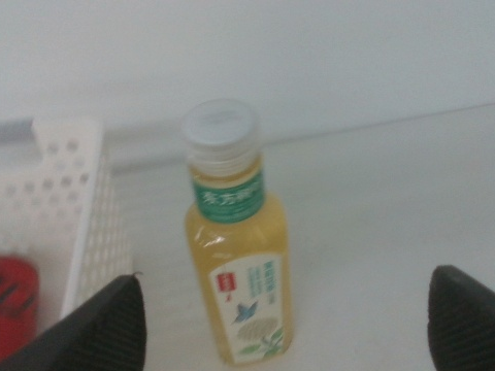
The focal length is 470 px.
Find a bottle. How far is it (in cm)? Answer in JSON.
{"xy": [235, 226], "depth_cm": 26.5}
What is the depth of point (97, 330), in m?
0.091
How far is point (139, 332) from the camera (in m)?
0.114
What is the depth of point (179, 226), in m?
0.460
